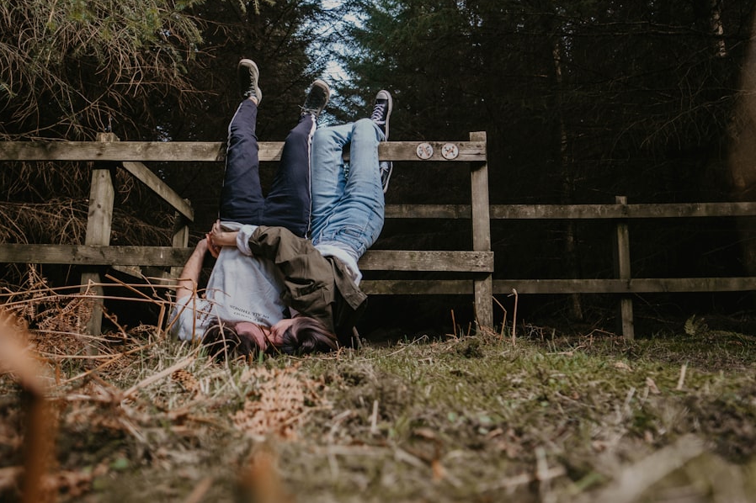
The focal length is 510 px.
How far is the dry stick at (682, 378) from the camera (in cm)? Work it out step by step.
Edge pixels: (685, 362), (678, 390)
Physical size ≈ 9.3 cm
Size in the image = √((685 − 678)² + (390 − 362)²) = 29 px
Depth = focal length × physical size ÷ size in the image = 510 × 9.3 ÷ 29 = 163.6 cm
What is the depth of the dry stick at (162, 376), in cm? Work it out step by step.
Edge pixels: (121, 396), (195, 357)
Physical size ≈ 24.3 cm
Size in the image = √((195 − 121)² + (396 − 357)²) = 84 px
Depth = focal length × physical size ÷ size in the image = 510 × 24.3 ÷ 84 = 147.5 cm
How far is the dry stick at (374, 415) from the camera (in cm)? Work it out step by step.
Edge pixels: (375, 399), (372, 434)
Physical size ≈ 8.9 cm
Size in the image = √((375 − 372)² + (434 − 399)²) = 35 px
Depth = focal length × physical size ÷ size in the image = 510 × 8.9 ÷ 35 = 129.7 cm
